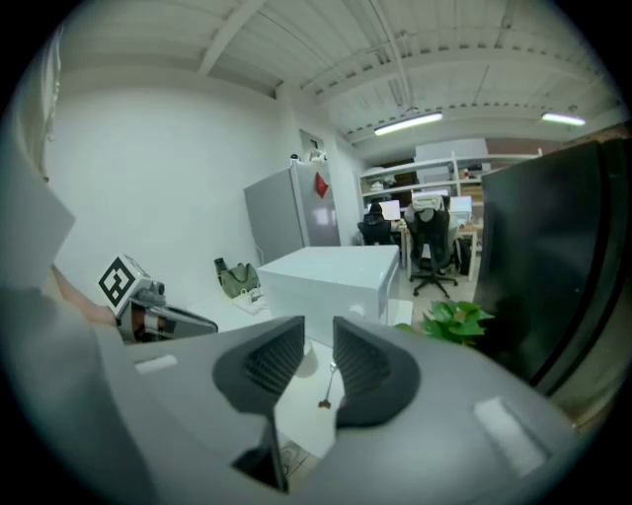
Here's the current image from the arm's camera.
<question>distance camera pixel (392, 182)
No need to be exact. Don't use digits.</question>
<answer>Three hundred sixty-seven centimetres.</answer>
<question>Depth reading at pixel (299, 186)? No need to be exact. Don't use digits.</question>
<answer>Eighty-five centimetres.</answer>
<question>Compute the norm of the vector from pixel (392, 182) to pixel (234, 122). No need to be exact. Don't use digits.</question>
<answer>Three hundred ninety-four centimetres.</answer>
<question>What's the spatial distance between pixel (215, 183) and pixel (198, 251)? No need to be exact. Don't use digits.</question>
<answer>Fifty-two centimetres.</answer>
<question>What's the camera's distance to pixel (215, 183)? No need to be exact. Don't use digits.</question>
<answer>Ninety-six centimetres.</answer>
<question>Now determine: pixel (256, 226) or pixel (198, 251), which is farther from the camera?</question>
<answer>Pixel (256, 226).</answer>
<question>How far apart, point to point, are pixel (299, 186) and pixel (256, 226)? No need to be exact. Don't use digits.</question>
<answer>Fifty-two centimetres.</answer>
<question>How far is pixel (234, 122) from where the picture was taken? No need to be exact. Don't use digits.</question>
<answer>One hundred centimetres.</answer>
